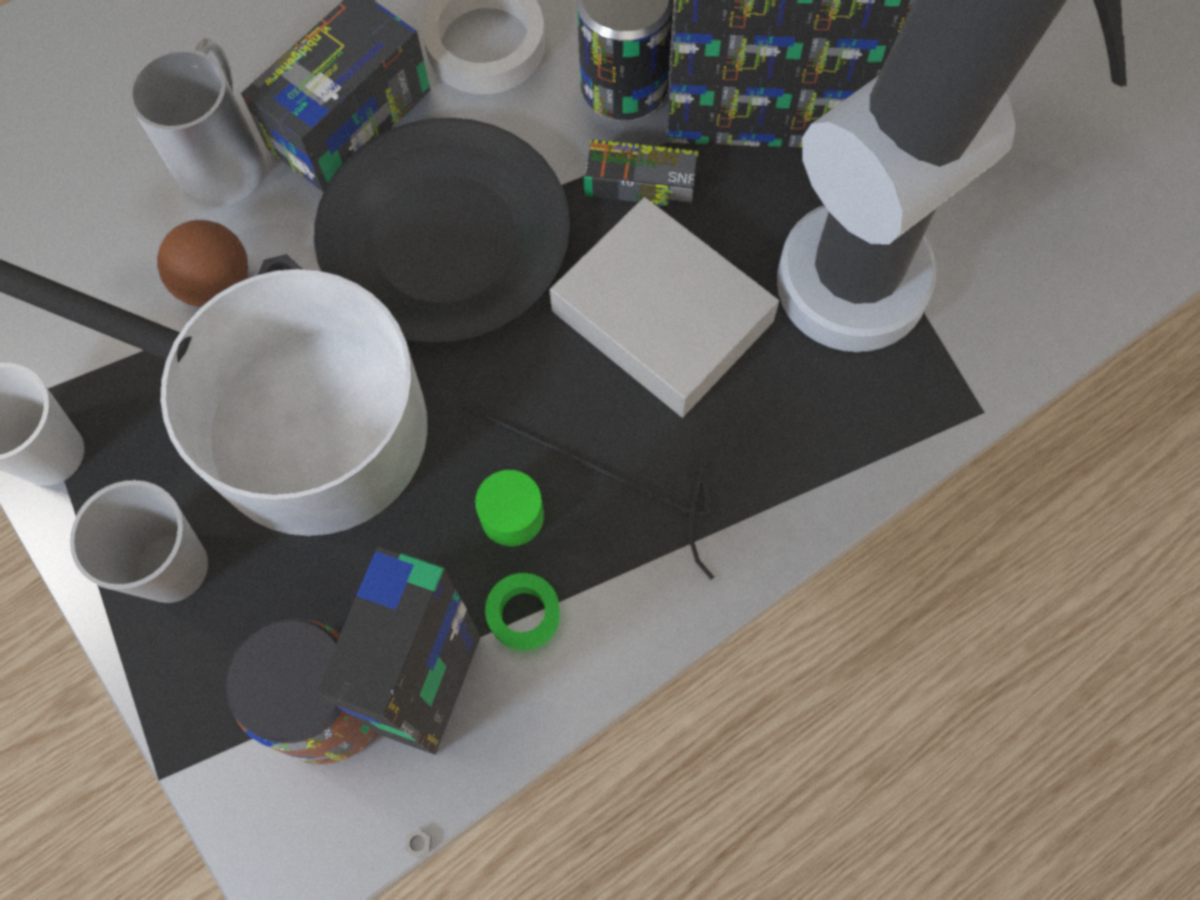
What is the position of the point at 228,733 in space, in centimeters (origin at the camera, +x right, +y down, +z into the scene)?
(-25.7, 19.6, 83.9)

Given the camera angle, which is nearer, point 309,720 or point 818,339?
point 309,720

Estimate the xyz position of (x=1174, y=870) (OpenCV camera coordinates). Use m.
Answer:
(0.705, 0.516, 1.489)

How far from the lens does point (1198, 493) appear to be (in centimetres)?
165.4

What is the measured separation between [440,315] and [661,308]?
0.564 ft

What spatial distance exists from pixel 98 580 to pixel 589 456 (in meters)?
0.348

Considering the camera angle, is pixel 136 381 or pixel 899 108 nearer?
pixel 899 108

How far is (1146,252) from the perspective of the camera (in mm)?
959

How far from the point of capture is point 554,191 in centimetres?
96.0

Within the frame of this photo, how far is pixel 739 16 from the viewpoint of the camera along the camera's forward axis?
85.2 cm

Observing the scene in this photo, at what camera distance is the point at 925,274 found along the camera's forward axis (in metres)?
0.915

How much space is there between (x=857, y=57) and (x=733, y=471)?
1.037 feet

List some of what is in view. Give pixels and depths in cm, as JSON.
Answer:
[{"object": "box", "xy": [640, 173], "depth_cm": 95.7}]

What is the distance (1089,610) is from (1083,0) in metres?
0.849

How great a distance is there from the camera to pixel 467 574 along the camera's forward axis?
34.49 inches

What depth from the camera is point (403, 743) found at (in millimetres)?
830

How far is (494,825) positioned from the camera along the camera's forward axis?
4.977ft

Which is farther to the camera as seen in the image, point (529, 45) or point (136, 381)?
point (529, 45)
